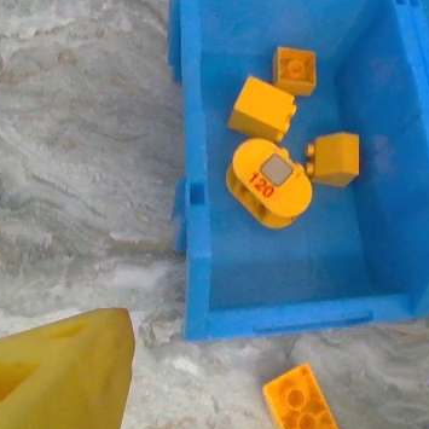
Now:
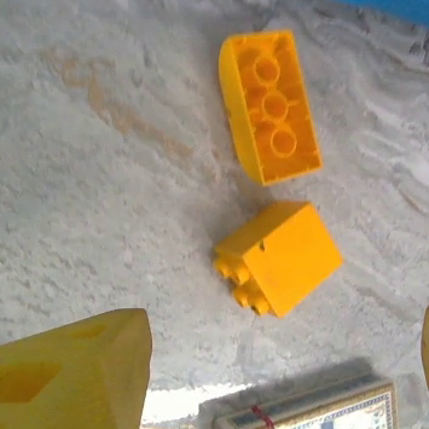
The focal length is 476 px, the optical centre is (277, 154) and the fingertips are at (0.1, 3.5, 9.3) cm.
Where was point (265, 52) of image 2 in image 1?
[293, 384]
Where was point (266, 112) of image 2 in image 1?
out of view
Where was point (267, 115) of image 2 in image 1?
out of view
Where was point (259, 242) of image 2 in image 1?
out of view
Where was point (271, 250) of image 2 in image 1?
out of view
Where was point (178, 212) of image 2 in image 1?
out of view
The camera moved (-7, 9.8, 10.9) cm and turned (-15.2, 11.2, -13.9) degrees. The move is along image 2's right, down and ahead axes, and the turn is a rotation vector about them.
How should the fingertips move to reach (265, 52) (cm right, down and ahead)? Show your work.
In image 1: (293, 384)
Lens distortion: small
With the camera's turn undone = (293, 384) rotated by (15.2, -11.2, 13.9) degrees = (164, 233)
Disparity in y = 233 - 52 = 181 px
Pixels from centre = 233 - 154 = 79 px
Depth = (focal length * move down - pixels from centre * move ahead) / disparity = (476 * 9.8 - 79 * 10.9) / 181 = (4664.8 - 861.1) / 181 = 3803.7 / 181 = 21.0 cm
Right of the camera = (x - centre x) * depth / focal length = (265 - 277) * 21.0 / 476 = -0.5 cm
Down from the camera = (y - centre y) * depth / focal length = (52 - 154) * 21.0 / 476 = -4.5 cm
Offset = (right, down, depth) - fingertips = (-0.5, -4.5, 21.0) - (0.1, 3.5, 9.3) = (-0.6, -8.0, 11.7) cm
Between the fingers? no
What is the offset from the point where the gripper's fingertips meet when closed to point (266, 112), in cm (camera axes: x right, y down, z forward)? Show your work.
In image 1: out of view, so can't triangulate
Depth by eye: about 21.0 cm
Right of the camera = (x - centre x) * depth / focal length = (266 - 277) * 21.0 / 476 = -0.5 cm
Down from the camera = (y - centre y) * depth / focal length = (112 - 154) * 21.0 / 476 = -1.9 cm
Offset = (right, down, depth) - fingertips = (-0.5, -1.9, 21.0) - (0.1, 3.5, 9.3) = (-0.6, -5.4, 11.7) cm
Between the fingers? no
